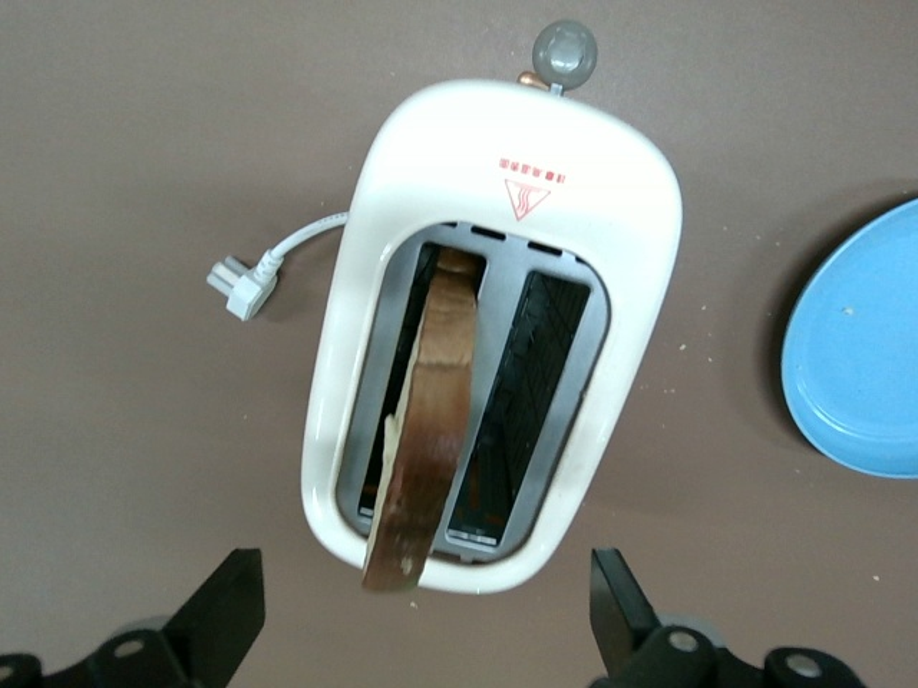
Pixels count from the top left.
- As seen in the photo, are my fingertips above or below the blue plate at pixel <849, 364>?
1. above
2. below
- 2.
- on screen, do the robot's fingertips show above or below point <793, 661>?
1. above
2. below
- 1.
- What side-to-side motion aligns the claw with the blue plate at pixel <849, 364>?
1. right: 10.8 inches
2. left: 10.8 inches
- 1.
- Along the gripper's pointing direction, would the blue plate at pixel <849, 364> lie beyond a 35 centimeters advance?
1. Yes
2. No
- 2.
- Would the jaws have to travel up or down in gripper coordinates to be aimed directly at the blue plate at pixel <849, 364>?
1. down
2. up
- 2.
